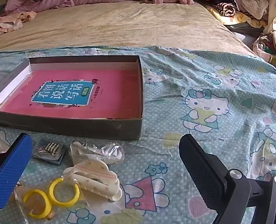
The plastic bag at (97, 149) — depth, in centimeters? It's roughly 23.4 centimeters from the lens.
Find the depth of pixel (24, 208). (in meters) Close to 0.176 meters.
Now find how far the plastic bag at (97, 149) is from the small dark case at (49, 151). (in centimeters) The distance is about 7.2 centimeters.
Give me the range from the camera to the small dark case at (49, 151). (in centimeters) Depth: 23.3 centimeters.
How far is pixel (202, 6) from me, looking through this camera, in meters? Close to 1.269 meters.
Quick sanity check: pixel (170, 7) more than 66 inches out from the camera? Nope
